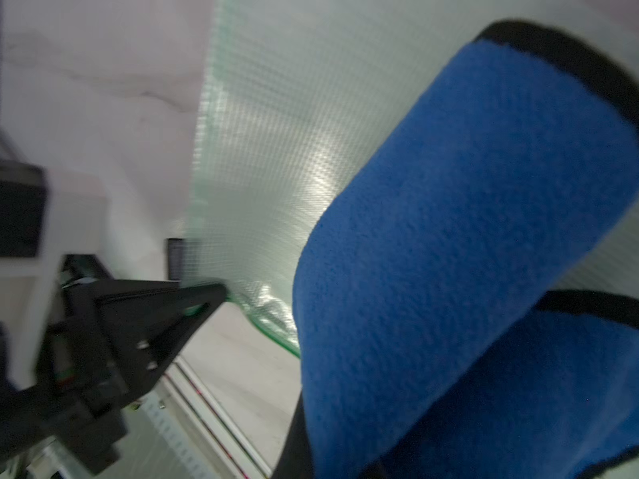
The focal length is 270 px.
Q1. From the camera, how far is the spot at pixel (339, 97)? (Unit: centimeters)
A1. The spot at pixel (339, 97) sits about 14.1 cm away.

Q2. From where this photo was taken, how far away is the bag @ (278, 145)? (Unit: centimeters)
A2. Estimated at 16.7 cm.

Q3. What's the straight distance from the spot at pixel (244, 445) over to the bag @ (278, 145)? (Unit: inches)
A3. Straight line: 11.1 in.

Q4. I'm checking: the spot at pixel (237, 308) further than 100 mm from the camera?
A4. yes

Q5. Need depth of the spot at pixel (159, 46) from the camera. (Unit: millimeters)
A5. Roughly 205 mm.

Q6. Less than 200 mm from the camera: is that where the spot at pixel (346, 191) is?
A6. yes

